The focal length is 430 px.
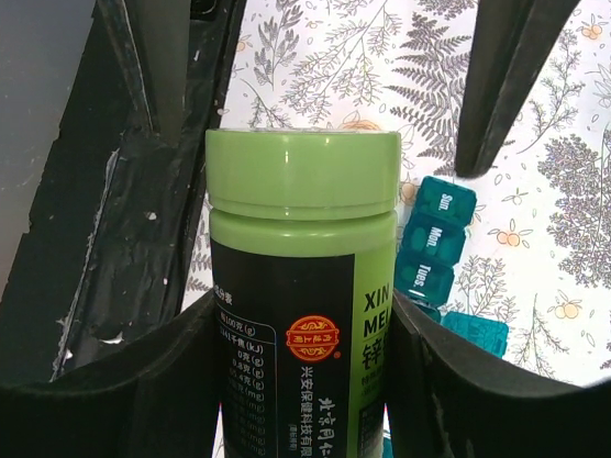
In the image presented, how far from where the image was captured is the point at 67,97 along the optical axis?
364 millimetres

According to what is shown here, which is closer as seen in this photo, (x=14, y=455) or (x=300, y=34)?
(x=14, y=455)

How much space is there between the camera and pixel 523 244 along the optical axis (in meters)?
0.31

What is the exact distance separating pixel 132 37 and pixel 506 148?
0.31 m

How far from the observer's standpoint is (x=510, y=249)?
12.08 inches

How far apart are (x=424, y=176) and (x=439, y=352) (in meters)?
0.26

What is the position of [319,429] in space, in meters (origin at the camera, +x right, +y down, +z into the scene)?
(0.003, 0.050, 0.105)

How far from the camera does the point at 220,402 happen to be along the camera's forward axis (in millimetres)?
125

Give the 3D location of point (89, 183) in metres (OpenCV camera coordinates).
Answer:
(-0.168, -0.035, 0.336)

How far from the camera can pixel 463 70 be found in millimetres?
357

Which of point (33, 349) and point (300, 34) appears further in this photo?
point (300, 34)

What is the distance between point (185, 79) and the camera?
0.413 feet

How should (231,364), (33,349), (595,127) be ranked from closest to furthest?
(231,364) < (33,349) < (595,127)

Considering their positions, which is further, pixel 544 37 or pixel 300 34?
pixel 300 34

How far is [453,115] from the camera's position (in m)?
0.34

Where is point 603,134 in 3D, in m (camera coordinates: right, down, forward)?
(0.233, -0.074, 0.334)

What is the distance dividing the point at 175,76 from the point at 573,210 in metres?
0.31

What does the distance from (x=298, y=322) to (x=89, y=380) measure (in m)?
0.04

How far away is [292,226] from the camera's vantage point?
0.307ft

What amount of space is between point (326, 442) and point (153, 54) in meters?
0.10

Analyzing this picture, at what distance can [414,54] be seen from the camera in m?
0.36

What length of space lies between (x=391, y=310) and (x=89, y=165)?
0.994 ft

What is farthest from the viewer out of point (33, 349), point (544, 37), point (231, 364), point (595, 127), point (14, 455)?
point (595, 127)
